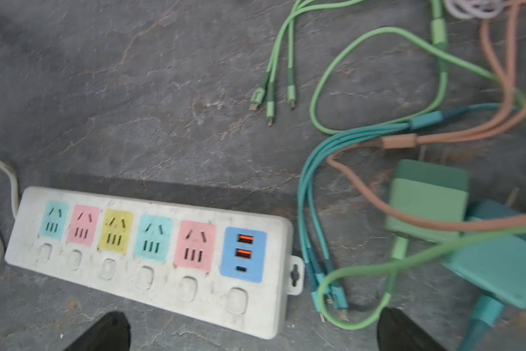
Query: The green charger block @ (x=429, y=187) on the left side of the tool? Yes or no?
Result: No
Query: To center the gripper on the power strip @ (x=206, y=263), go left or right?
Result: Left, judging by the image.
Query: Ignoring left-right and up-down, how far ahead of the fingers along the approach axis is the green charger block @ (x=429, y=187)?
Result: 3.4 inches forward.
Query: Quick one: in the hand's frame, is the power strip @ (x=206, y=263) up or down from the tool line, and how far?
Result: The gripper should go 2.6 inches down.
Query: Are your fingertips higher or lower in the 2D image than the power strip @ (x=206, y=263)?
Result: The fingertips are lower in the 2D image.
